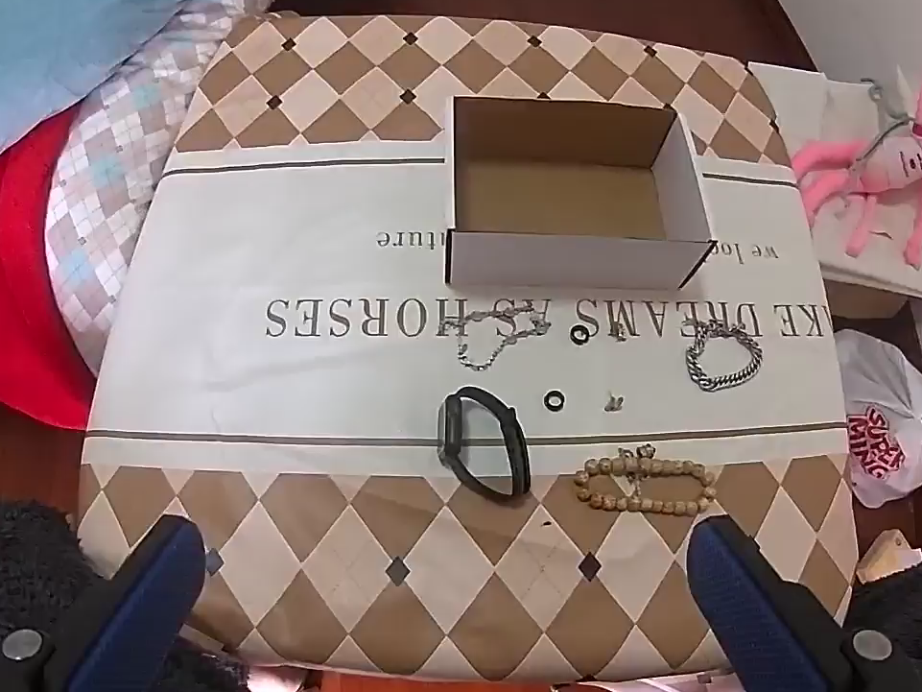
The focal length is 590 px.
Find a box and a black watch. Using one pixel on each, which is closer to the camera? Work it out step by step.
Box: pixel (562, 191), depth ≈ 44.8 cm
Black watch: pixel (450, 447), depth ≈ 36.5 cm
Comparison: 36.5 < 44.8
Closer: black watch
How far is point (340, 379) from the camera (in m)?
0.391
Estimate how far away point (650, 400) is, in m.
0.389
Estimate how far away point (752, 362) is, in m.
0.397
